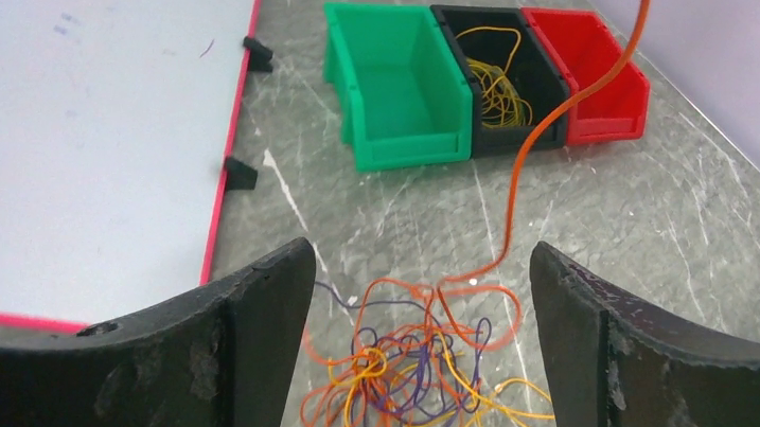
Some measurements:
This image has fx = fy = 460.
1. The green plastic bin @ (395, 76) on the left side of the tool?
yep
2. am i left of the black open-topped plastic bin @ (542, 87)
yep
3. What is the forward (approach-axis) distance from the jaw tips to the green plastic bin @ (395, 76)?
37.9 cm
